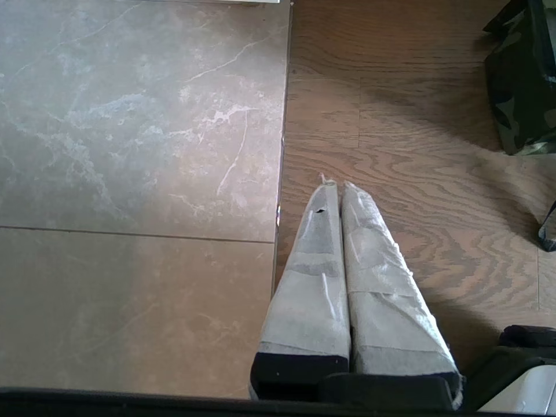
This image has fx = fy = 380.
Depth to the grey stone tiles at (105, 144), please. Report lengths in cm.
Answer:
65.7cm
Give me the depth of the point at (537, 205). Report lengths in cm.
Answer:
58.9cm
Distance from the grey stone tiles at (105, 144) to the point at (290, 222)? Report lengths in cm.
Answer:
34.5cm
Give me the range from the camera to the point at (383, 114). Report lengths in cm.
Answer:
63.1cm
Is the point at (526, 166) less than 25cm from the camera?
Answer:
no
What's the camera depth reading for the point at (431, 25)? Report lengths in cm.
Answer:
64.6cm
Looking at this photo, what's the depth of the point at (290, 222)? Report lengths in cm.
Answer:
61.7cm
How much distance separates the camera from the point at (41, 101)? Report lengths in cm.
Answer:
67.9cm
